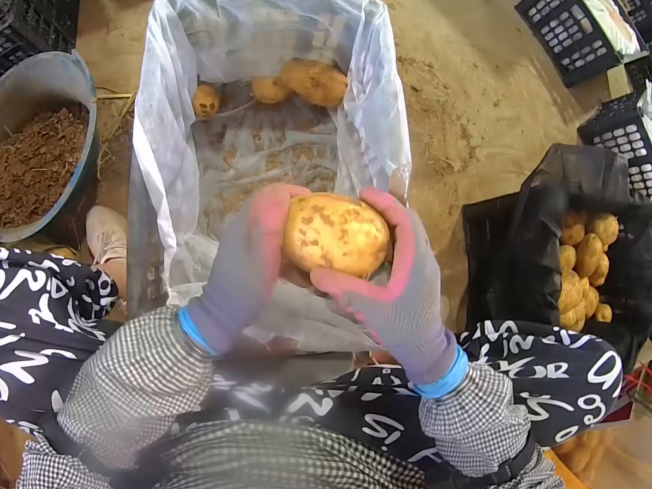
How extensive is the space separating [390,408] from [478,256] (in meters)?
0.478

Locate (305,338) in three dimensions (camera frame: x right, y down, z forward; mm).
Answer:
(-22, 110, 383)

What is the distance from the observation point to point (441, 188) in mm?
752

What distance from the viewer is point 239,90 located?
2.147 ft

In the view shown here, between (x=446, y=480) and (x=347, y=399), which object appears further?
(x=347, y=399)

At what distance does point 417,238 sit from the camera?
25.8 centimetres

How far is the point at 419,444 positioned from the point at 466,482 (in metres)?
0.079

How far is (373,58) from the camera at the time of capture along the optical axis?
0.430m

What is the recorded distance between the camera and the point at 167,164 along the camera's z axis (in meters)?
0.414

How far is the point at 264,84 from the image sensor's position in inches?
23.58

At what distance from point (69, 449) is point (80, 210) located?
1.878 feet

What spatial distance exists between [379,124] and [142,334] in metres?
0.370

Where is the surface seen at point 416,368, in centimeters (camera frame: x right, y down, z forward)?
(8.1, 10.5, 26.9)

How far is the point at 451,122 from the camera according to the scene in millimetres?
783

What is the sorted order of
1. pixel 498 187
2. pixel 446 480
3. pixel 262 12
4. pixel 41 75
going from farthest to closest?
pixel 498 187 → pixel 41 75 → pixel 262 12 → pixel 446 480

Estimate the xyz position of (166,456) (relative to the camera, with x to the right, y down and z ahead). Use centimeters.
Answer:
(-16.9, 23.3, 28.4)

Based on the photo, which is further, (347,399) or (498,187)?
(498,187)

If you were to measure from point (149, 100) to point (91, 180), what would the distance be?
0.375 m

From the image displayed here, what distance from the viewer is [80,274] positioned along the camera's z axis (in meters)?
0.317

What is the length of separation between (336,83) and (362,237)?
1.516ft

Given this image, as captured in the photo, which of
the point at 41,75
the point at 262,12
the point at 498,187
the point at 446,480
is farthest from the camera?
the point at 498,187

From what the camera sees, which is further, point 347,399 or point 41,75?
point 41,75

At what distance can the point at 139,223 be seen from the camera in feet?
1.168
